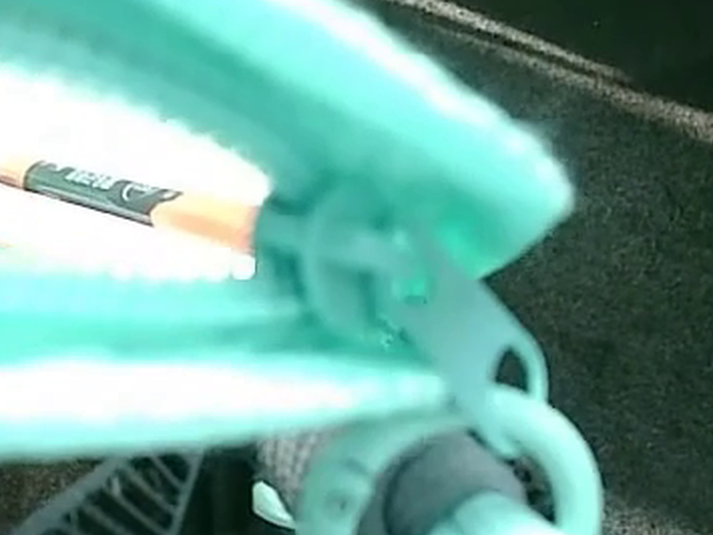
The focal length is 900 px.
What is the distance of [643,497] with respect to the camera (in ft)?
0.771

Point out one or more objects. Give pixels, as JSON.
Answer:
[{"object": "pouch", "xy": [115, 21]}, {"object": "pencil", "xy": [135, 202]}]

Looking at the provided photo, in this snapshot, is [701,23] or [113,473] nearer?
[113,473]

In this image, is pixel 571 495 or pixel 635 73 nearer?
pixel 571 495

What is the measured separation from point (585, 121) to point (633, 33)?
0.106ft

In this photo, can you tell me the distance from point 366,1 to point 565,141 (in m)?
0.074

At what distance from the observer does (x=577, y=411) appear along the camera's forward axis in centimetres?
24.1

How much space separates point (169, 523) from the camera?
105 millimetres

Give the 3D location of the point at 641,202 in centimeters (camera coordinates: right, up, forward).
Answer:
(8.0, 1.8, 25.8)

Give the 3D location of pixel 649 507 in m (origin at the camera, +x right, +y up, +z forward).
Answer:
(0.075, -0.061, 0.234)

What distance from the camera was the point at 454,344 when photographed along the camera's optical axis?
0.330 feet

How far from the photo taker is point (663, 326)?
248mm

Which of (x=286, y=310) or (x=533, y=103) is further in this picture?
(x=533, y=103)

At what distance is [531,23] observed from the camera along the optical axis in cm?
27.5

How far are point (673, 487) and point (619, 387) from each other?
28 mm

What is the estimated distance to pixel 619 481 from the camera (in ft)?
0.776

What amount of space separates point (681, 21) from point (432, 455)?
0.212 m

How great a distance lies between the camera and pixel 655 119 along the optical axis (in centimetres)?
26.5
